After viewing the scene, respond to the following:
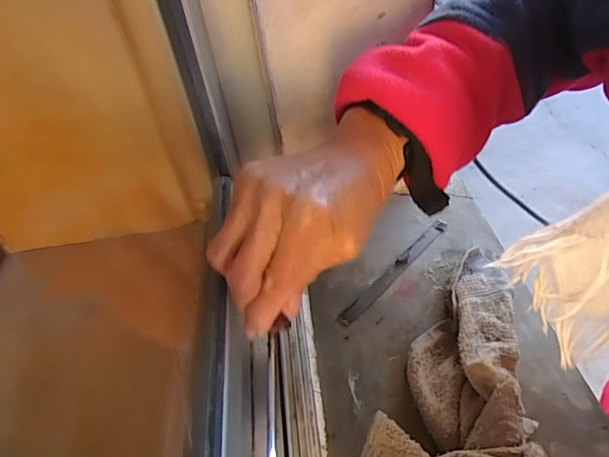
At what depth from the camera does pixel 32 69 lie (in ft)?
1.06

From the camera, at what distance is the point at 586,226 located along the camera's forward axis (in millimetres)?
148

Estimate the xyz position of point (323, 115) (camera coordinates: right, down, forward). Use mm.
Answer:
(17, -103, 398)

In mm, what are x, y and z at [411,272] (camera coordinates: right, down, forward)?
(96, 39, 394)

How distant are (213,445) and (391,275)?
23.3cm

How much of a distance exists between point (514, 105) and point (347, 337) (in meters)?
0.21

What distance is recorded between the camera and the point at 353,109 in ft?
0.92

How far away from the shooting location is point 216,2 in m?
0.32

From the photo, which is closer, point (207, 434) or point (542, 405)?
point (207, 434)

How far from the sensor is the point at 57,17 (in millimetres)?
303

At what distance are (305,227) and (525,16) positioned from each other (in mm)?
197

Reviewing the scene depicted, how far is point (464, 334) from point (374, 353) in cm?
6.8

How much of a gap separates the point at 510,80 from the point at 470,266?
172 mm

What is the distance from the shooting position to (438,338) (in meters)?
0.34

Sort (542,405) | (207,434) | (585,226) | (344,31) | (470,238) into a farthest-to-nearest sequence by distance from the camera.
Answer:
(470,238), (344,31), (542,405), (207,434), (585,226)

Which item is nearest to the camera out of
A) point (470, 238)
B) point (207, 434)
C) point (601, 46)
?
point (207, 434)

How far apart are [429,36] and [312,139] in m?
0.16

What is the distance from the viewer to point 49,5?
298 mm

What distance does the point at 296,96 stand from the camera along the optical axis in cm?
38.2

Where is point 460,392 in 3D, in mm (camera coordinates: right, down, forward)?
(104, 109, 293)

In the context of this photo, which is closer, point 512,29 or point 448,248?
point 512,29

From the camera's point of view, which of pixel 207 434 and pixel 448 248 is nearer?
pixel 207 434

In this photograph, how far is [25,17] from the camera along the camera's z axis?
0.30 metres
